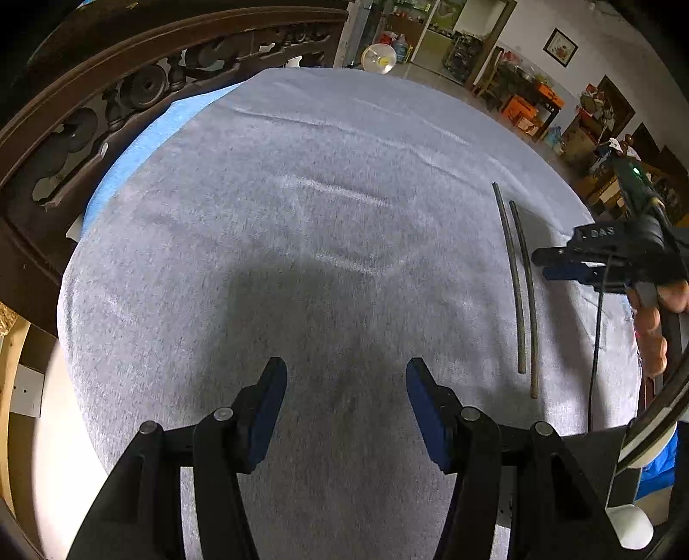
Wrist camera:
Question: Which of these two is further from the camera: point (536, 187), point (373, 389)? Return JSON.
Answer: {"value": "point (536, 187)"}

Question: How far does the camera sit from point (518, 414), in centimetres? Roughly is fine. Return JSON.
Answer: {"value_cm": 16}

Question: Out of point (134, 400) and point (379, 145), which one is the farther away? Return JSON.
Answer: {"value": "point (379, 145)"}

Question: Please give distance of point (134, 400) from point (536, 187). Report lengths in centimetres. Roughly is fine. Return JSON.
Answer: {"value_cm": 57}

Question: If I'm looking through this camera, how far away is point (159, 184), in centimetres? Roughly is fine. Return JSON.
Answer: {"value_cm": 17}

